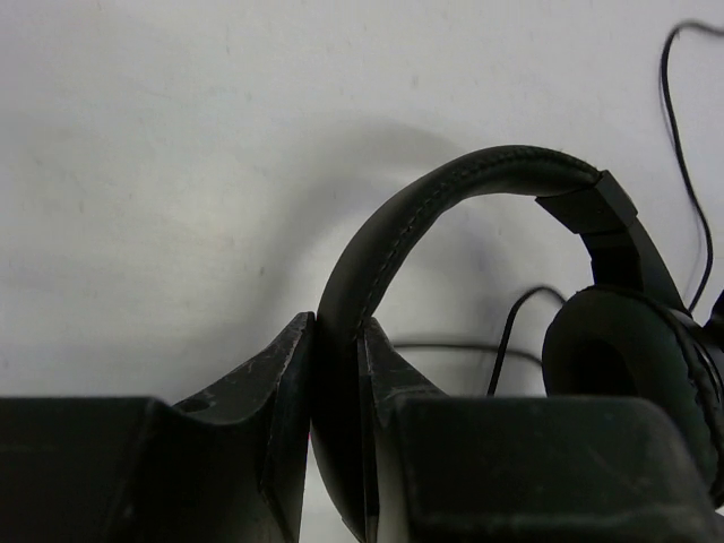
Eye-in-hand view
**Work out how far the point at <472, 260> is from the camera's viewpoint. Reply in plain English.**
It's about 23.2 cm away.

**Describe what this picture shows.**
A dark two-fingered gripper closes around the band of black over-ear headphones with a thin cable, above a plain whitish surface.

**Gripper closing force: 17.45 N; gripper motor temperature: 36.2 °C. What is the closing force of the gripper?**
The gripper's closing force is 17.45 N.

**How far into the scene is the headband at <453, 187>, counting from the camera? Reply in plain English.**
Roughly 13.9 cm.

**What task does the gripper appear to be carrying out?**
It appears to be grasping a pair of headphones by the band, perhaps to pick them up or set them down.

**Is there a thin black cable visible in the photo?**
Yes, a thin black cable is visible on the right side.

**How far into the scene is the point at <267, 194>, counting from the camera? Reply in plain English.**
Somewhere near 18.1 cm.

